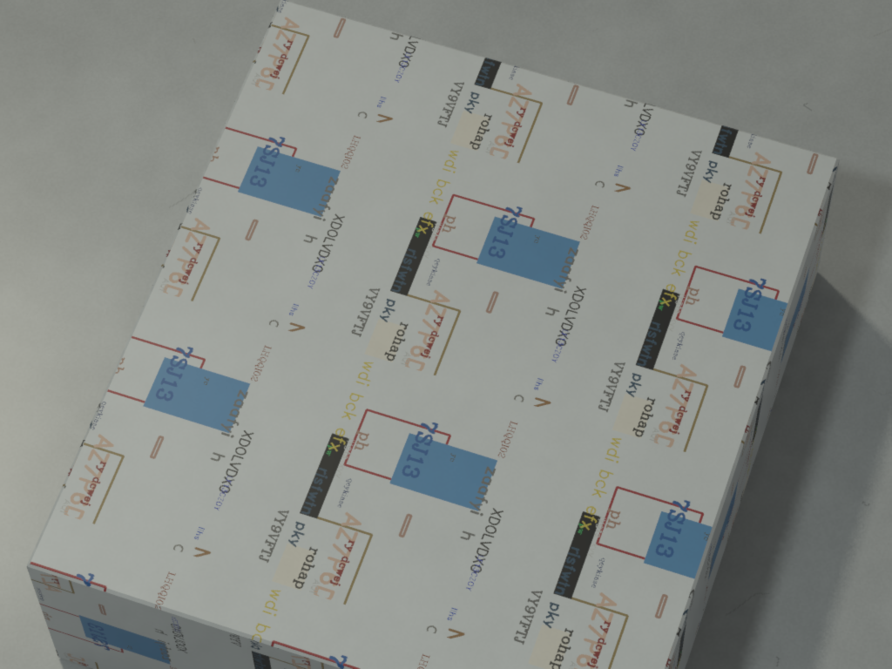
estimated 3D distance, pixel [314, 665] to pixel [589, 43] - 239 mm
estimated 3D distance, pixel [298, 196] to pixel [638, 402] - 108 mm
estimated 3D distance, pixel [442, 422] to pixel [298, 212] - 73 mm
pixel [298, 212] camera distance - 795 mm
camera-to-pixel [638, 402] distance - 768 mm
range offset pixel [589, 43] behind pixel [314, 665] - 153 mm
